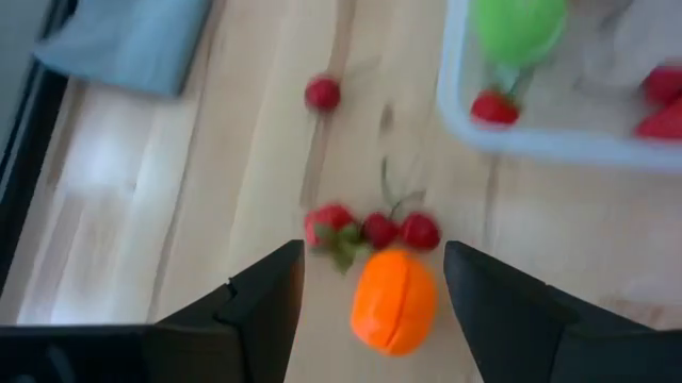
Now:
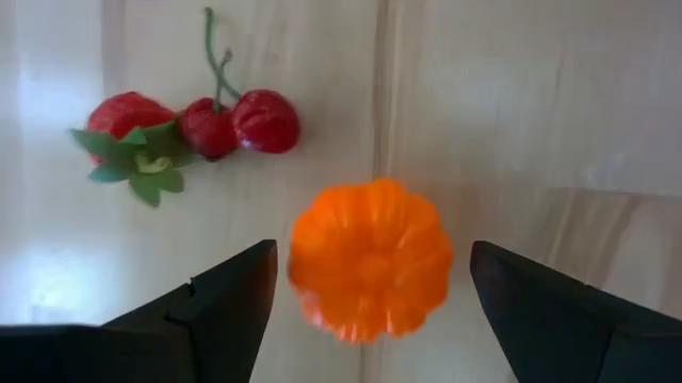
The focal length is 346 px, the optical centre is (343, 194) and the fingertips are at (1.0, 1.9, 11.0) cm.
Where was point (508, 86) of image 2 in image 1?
[571, 230]
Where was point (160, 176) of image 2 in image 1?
[350, 255]
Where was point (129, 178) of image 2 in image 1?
[332, 254]
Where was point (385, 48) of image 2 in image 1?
[492, 199]
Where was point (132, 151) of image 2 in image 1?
[340, 238]
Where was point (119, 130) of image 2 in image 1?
[336, 224]
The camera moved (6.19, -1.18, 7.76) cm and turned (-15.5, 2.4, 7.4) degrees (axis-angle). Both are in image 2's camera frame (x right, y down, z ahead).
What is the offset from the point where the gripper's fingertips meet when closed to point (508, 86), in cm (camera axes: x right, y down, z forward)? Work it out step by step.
Match in image 1: (571, 230)
Lens distortion: small
With the camera's turn undone = (571, 230) rotated by (15.5, -2.4, -7.4) degrees = (552, 107)
Parallax in x = 552 - 508 = 44 px
Pixels from centre = 552 - 343 = 209 px
Depth = (focal length * move right - pixels from centre * move ahead) / parallax = (346 * 6.19 - 209 * 7.76) / 44 = (2141.74 - 1621.84) / 44 = 519.9 / 44 = 11.8 cm
Right of the camera = (x - centre x) * depth / focal length = (508 - 343) * 11.8 / 346 = 5.6 cm
Down from the camera = (y - centre y) * depth / focal length = (86 - 194) * 11.8 / 346 = -3.7 cm
Offset = (right, down, depth) - fingertips = (5.6, -3.7, 11.8) - (1.0, 1.9, 11.0) = (4.6, -5.6, 0.8) cm
Would closing now pinch that exact spot? no
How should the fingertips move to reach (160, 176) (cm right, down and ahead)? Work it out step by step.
Match in image 1: (350, 255)
Lens distortion: small
With the camera's turn undone = (350, 255) rotated by (15.5, -2.4, -7.4) degrees = (337, 160)
Parallax in x = 337 - 160 = 177 px
Pixels from centre = 337 - 343 = -6 px
Depth = (focal length * move right - pixels from centre * move ahead) / parallax = (346 * 6.19 - (-6) * 7.76) / 177 = (2141.74 - (-46.56)) / 177 = 2188.3 / 177 = 12.4 cm
Right of the camera = (x - centre x) * depth / focal length = (160 - 343) * 12.4 / 346 = -6.6 cm
Down from the camera = (y - centre y) * depth / focal length = (176 - 194) * 12.4 / 346 = -0.6 cm
Offset = (right, down, depth) - fingertips = (-6.6, -0.6, 12.4) - (1.0, 1.9, 11.0) = (-7.6, -2.5, 1.4) cm
Would closing now pinch that exact spot? no
